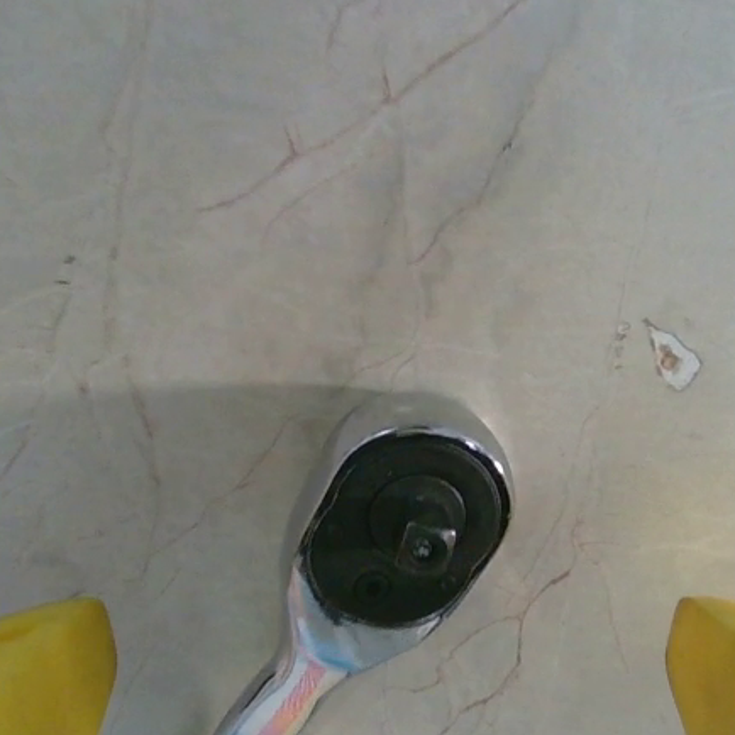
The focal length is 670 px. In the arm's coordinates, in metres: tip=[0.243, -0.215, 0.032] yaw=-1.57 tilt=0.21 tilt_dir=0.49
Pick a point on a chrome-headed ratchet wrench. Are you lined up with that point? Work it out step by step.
Chrome-headed ratchet wrench: at (403, 544)
Going straight down, the gripper lands at: (390, 635)
Gap right in the picture ~ 0.002 m
Gap up in the picture ~ 0.016 m
Picture right, in the arm's axes = (cos(yaw), sin(yaw)) = (cos(-1.57), sin(-1.57)) = (0.001, -1.000)
Picture up, in the arm's axes = (-sin(yaw), cos(yaw)) = (1.000, 0.001)
Move = gap right * picture right + gap up * picture up = 0.002 * (0.001, -1.000) + 0.016 * (1.000, 0.001) = (0.016, -0.002) m
Target = tip + move = (0.243, -0.215) + (0.016, -0.002) = (0.259, -0.217) m
Distance to move = sqrt(0.016**2 + (-0.002)**2) = 0.016 m
Lined up (within 0.02 m)? 0.016 < 0.02, so yes
